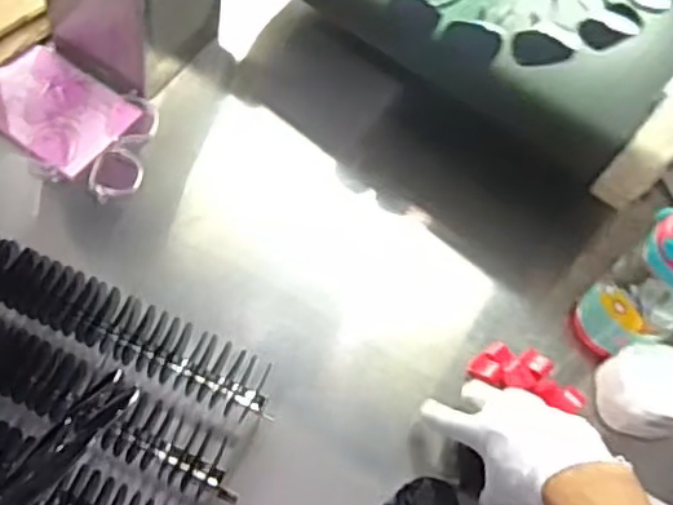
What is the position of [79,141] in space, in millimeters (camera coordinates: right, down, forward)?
(-296, -129, 852)

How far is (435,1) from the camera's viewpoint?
0.857 metres

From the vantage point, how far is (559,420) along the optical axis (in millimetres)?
674

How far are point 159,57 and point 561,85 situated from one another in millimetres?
422

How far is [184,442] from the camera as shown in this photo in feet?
2.050

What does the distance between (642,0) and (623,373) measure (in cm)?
37.4

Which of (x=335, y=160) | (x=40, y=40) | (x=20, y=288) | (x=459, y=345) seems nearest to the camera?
(x=20, y=288)

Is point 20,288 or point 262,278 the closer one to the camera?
point 20,288

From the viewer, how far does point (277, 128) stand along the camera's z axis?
101.3 cm

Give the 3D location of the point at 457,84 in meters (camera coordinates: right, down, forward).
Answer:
(0.120, -0.176, 0.864)

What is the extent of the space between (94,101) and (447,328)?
0.467m

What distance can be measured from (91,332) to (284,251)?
0.836ft

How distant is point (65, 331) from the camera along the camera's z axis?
65.0 centimetres

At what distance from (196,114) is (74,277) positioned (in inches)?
13.20

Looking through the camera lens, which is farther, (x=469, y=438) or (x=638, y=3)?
(x=638, y=3)

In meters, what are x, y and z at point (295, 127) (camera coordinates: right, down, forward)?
(-0.058, -0.163, 1.023)

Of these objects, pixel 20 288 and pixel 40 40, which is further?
pixel 40 40

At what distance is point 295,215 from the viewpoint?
34.60 inches

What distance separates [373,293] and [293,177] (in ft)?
0.694

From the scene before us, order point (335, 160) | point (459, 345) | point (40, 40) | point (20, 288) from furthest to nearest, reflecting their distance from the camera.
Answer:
point (335, 160) → point (40, 40) → point (459, 345) → point (20, 288)

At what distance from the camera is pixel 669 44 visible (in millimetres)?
854

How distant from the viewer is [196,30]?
90.7 cm

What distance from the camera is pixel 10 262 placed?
2.182 feet
